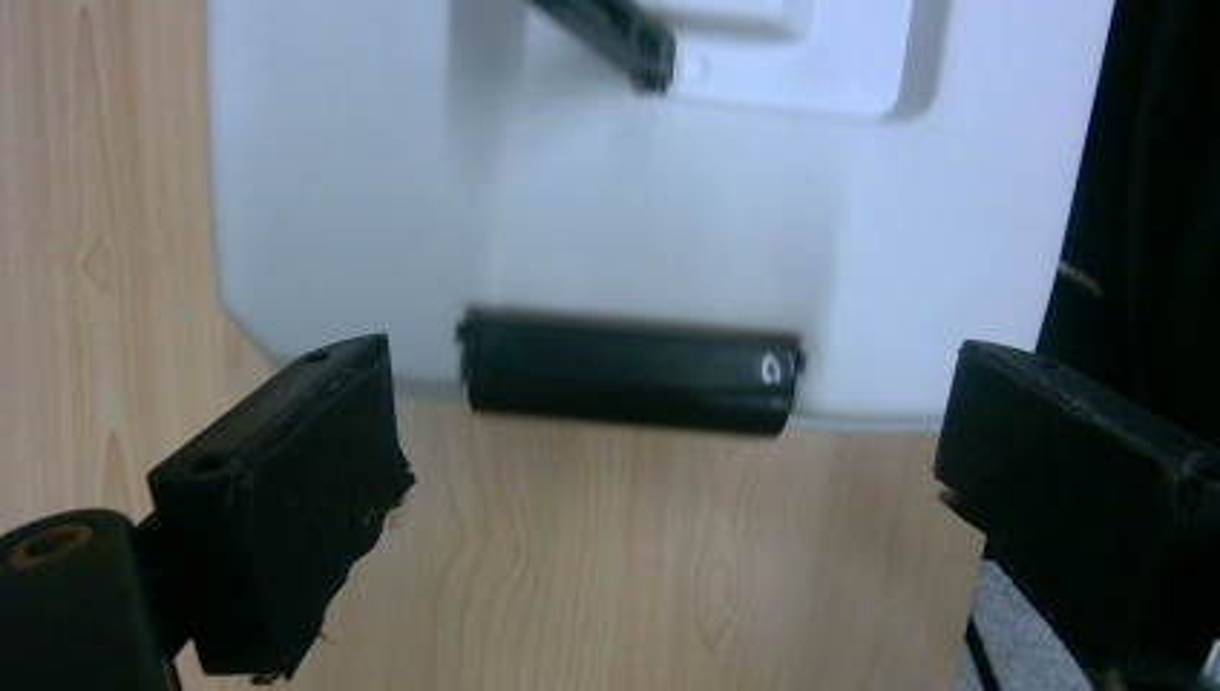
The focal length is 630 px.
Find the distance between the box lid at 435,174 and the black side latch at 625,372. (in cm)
approx 5 cm
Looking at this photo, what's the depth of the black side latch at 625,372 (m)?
0.13 m, roughly.
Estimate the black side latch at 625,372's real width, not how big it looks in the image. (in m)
0.02 m or so.
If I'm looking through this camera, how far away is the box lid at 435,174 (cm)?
Roughly 12 cm from the viewpoint.
